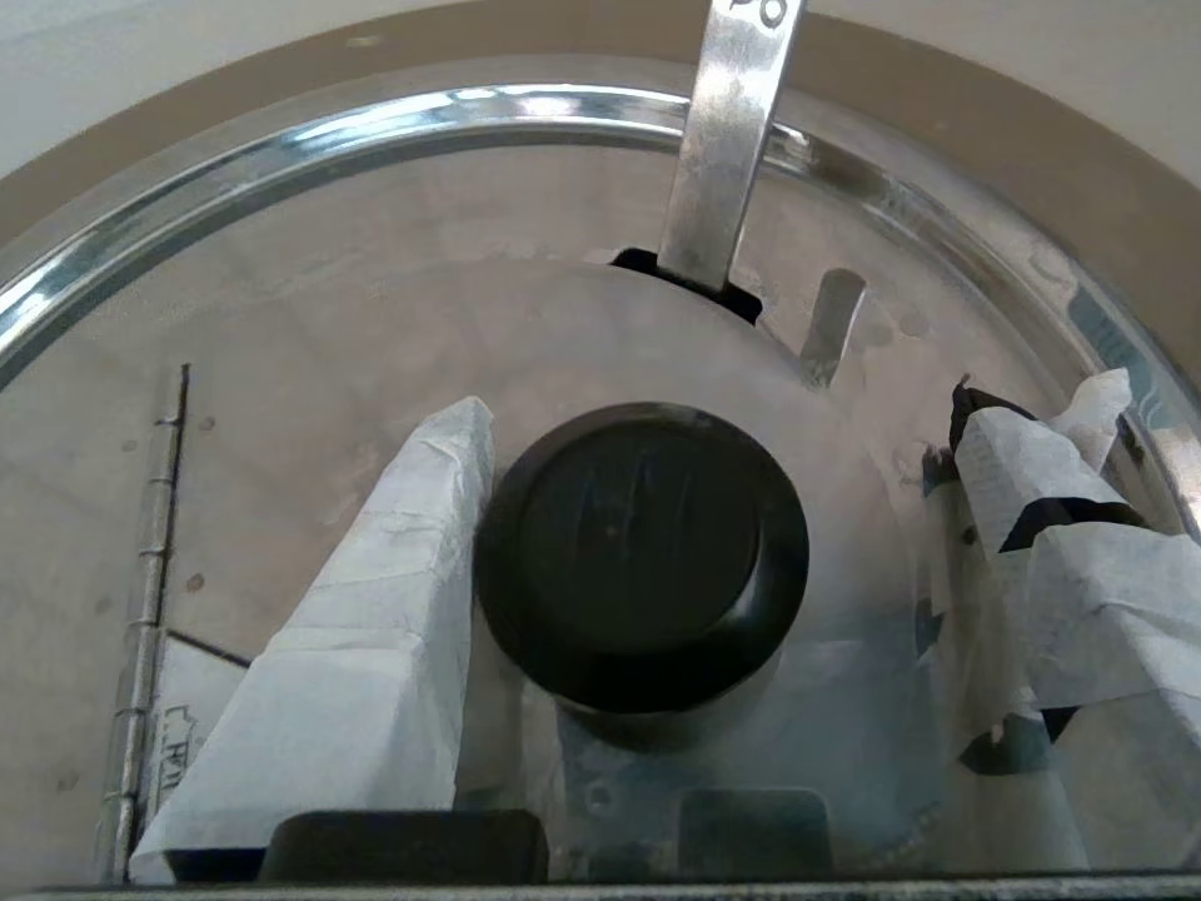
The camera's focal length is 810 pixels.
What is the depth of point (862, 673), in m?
0.125
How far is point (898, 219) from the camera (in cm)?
15.8
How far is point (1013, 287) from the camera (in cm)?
14.7
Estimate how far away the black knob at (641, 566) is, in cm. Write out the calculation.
True size ≈ 4.2 cm
Edges: (634, 404), (649, 713)
Size in pixels = √((649 - 634)² + (713 - 404)²) = 309 px
Distance = focal length × true size / size in pixels = 810 × 4.2 / 309 = 11.0 cm
